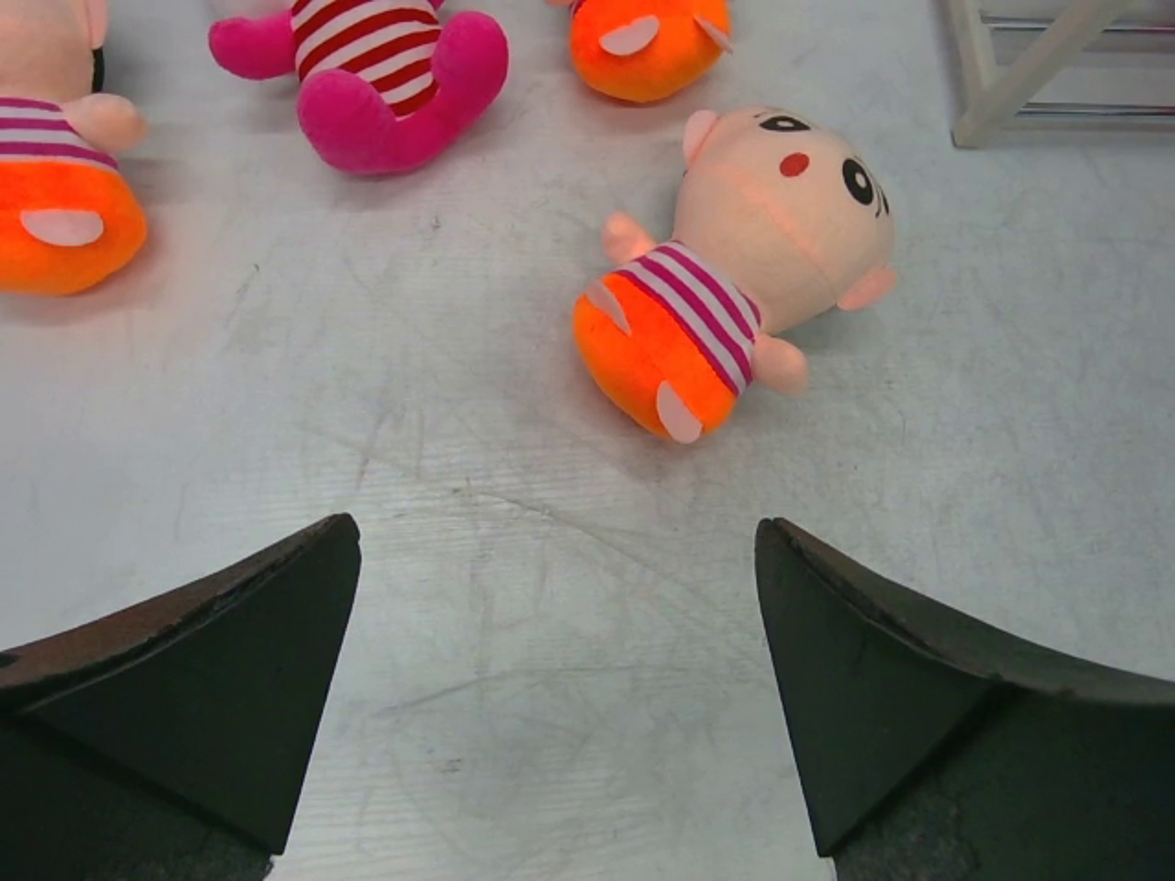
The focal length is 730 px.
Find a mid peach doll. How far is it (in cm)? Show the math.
Pixel: (781, 239)
Opposite edges: (617, 402), (845, 141)
Span in pixels = sqrt((845 - 617)^2 + (402 - 141)^2) = 347 px
Actual span: about 15.6 cm
Distance from the camera = focal length * actual span / span in pixels = 730 * 15.6 / 347 = 32.8 cm
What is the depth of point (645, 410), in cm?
32.5
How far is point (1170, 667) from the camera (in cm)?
38.6
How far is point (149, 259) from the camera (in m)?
0.37
